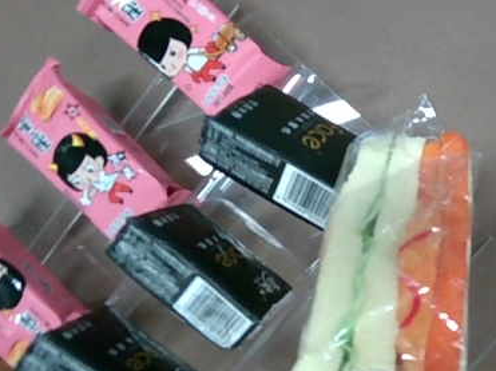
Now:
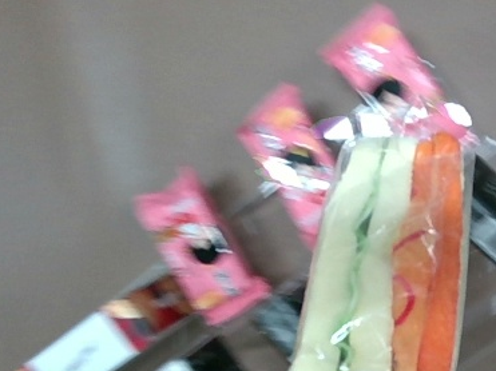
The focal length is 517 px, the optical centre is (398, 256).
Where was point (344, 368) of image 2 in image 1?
moved
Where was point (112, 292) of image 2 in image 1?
out of view
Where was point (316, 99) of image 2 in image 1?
[116, 77]
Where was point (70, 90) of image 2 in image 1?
out of view
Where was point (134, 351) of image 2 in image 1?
out of view
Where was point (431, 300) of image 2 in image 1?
moved
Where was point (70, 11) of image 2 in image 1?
out of view
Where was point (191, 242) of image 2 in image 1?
out of view
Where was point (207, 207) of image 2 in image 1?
out of view
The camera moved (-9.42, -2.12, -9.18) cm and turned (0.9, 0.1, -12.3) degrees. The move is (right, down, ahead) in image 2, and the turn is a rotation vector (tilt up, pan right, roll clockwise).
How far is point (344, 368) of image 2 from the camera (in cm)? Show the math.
Match in image 1: it moved, so can't triangulate
Estimated depth ≈ 14.2 cm
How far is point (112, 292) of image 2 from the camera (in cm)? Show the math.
Match in image 1: out of view, so can't triangulate
Estimated depth ≈ 48.7 cm
